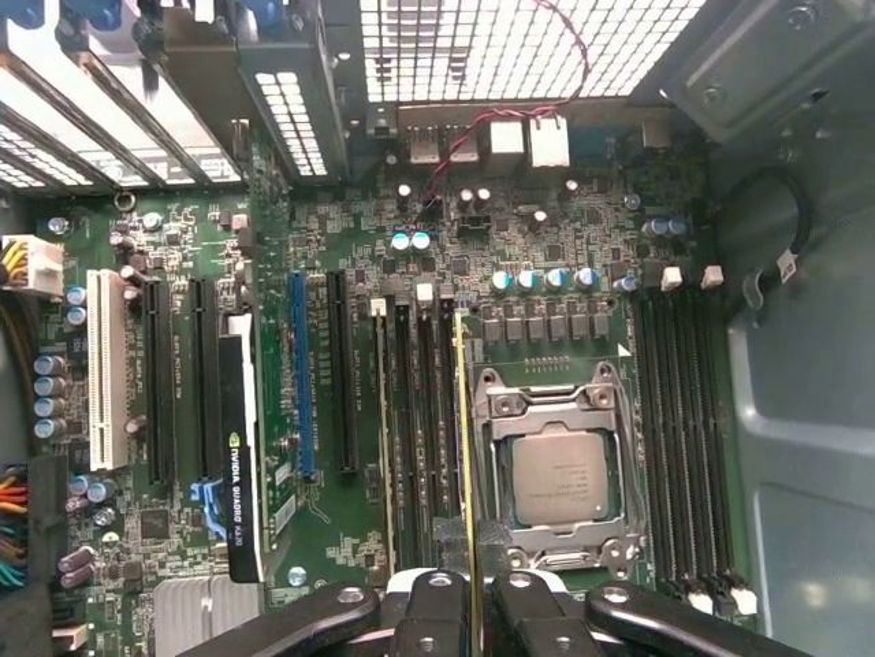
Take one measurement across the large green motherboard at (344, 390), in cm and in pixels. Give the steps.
Actual span ~ 30.4 cm
Opposite edges: (65, 422), (718, 348)
Span in the image = sqrt((718 - 65)**2 + (422 - 348)**2) = 657 px
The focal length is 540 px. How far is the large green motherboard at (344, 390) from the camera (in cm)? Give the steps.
Distance from the camera = focal length * actual span / span in the image = 540 * 30.4 / 657 = 25.0 cm
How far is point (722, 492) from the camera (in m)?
0.255
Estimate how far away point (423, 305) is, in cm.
24.2
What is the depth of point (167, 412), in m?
0.239
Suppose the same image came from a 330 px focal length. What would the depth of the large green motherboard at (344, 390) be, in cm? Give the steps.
Distance from the camera = focal length * actual span / span in the image = 330 * 30.4 / 657 = 15.3 cm
